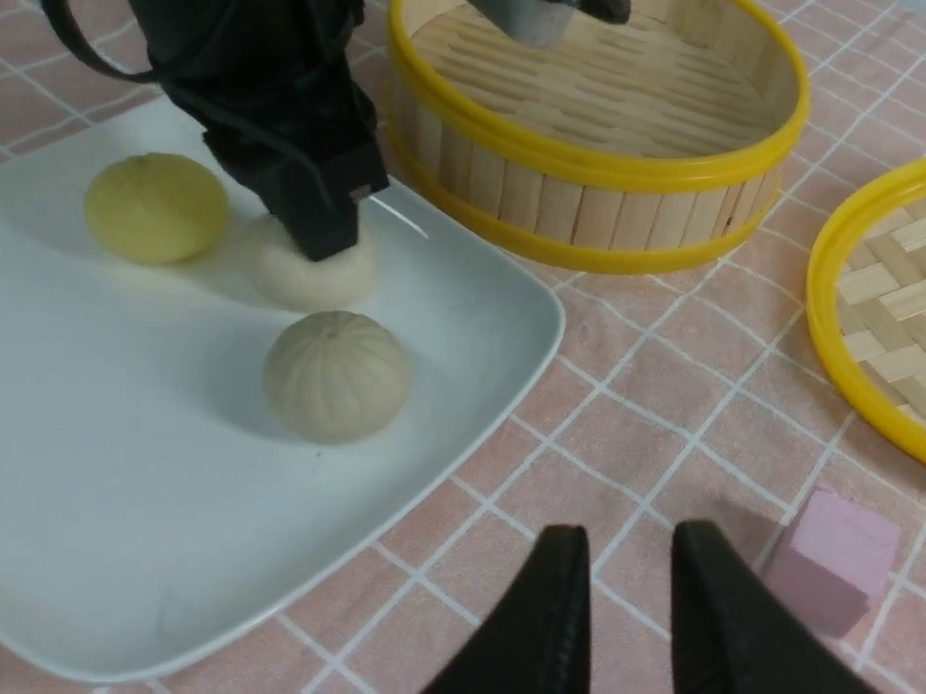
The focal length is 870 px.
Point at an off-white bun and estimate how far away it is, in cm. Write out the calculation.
Position in the image: (306, 285)
Edge pixels: (248, 259), (375, 272)
Apparent span = √((375 - 248)² + (272 - 259)²) = 128 px
Actual span ≈ 5.2 cm
Depth = focal length × actual span / apparent span = 870 × 5.2 / 128 = 35.3 cm
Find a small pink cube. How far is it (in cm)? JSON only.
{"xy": [832, 557], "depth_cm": 30.7}
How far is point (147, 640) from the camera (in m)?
0.281
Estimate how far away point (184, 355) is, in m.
0.355
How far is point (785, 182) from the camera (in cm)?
51.5
